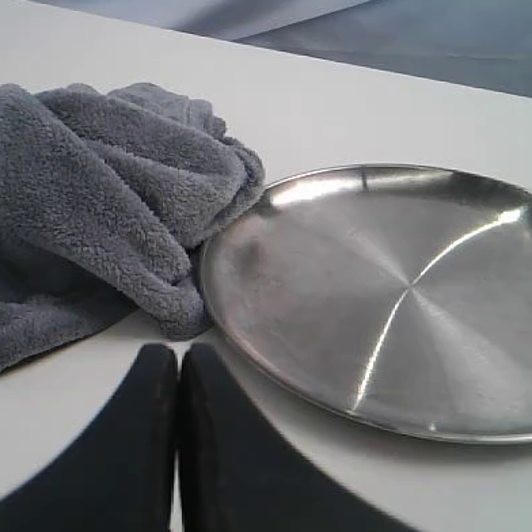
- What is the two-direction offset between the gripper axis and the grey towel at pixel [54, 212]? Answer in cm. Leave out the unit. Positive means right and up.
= (-6.1, -3.9)
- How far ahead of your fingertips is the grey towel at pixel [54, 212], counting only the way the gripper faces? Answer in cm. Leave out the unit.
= 24.4
